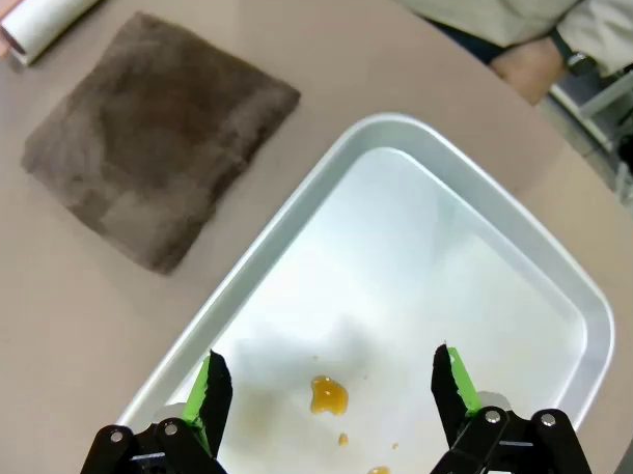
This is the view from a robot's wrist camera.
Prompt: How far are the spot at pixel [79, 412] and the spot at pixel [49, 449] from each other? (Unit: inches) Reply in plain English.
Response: Around 2.2 in.

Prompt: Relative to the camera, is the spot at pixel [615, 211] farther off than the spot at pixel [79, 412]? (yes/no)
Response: Yes.

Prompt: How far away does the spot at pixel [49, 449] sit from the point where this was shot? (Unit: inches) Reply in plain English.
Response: Somewhere near 8.5 in.

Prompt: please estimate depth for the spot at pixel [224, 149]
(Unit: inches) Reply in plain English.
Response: About 9.8 in.

